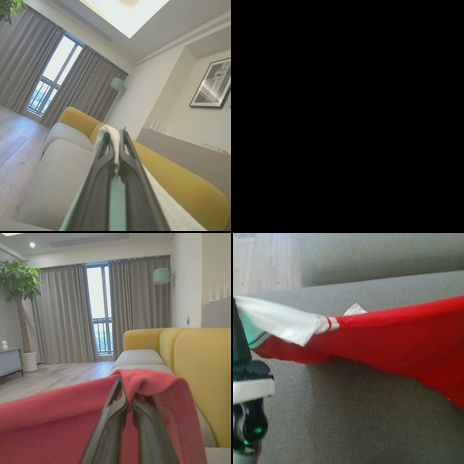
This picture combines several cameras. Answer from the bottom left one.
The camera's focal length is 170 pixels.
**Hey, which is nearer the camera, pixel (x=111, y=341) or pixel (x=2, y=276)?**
Pixel (x=2, y=276) is closer.

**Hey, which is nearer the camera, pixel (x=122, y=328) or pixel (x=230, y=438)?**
Pixel (x=230, y=438) is closer.

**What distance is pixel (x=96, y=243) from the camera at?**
3.55 metres from the camera.

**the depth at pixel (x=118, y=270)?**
About 3.68 metres from the camera.

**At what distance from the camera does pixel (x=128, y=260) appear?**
It's 3.63 metres away.

